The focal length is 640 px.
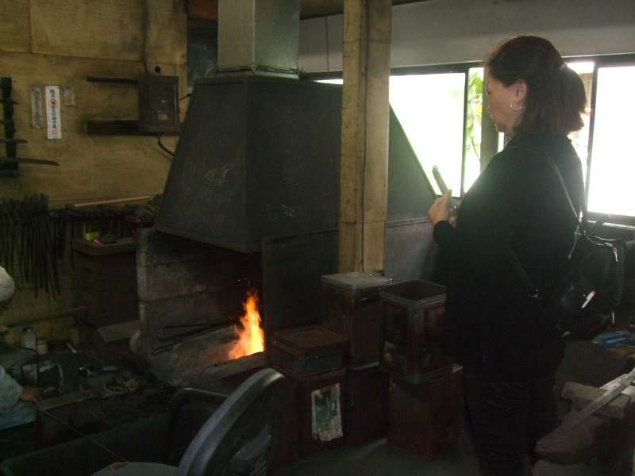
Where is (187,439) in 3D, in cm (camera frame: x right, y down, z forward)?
(-64, 99, 313)

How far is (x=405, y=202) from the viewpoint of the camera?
412cm

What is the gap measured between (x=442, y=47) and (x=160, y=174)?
2.60 meters

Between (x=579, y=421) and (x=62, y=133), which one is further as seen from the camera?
(x=62, y=133)

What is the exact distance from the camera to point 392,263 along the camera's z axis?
4.02 m

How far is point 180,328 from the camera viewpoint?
409 centimetres

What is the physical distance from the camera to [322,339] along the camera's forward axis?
3.23 m

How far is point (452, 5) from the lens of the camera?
16.7 ft

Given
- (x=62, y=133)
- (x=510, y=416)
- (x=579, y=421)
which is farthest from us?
(x=62, y=133)

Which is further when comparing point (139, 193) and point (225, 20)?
point (139, 193)

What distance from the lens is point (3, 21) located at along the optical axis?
4508mm

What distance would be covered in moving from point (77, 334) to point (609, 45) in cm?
437

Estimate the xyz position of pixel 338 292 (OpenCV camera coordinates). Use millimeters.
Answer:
(108, 280, 3285)

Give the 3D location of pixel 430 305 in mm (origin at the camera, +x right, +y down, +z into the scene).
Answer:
(548, 329, 3090)

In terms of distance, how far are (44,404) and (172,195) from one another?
4.59 feet

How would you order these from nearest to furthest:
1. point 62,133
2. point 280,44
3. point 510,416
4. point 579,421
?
point 510,416
point 579,421
point 280,44
point 62,133

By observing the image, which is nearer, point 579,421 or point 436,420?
point 579,421

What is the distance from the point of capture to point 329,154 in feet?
12.7

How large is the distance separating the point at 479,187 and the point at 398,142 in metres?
2.54

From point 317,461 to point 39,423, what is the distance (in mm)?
1458

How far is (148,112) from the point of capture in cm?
509

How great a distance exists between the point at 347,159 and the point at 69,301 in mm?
2877

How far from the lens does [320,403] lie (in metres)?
3.20
